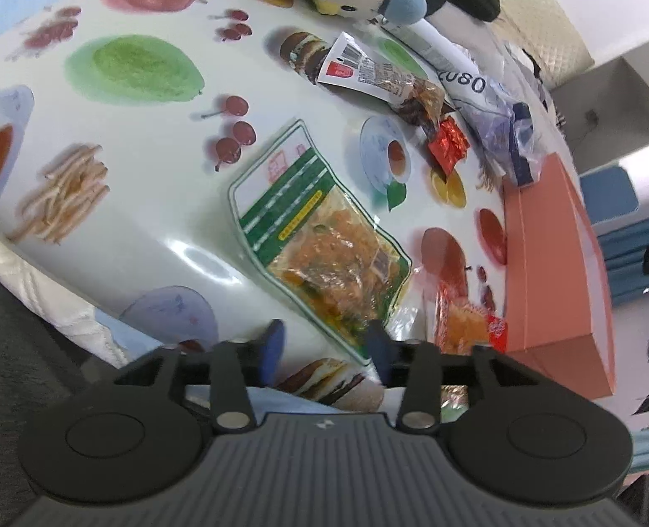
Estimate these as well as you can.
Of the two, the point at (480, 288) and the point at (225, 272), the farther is the point at (480, 288).
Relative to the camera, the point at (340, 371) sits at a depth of 20 centimeters.
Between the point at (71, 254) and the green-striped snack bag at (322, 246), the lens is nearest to the point at (71, 254).
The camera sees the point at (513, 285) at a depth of 36 centimeters.
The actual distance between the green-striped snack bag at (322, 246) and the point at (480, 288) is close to 23 centimeters.
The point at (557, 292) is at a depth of 30 centimeters.
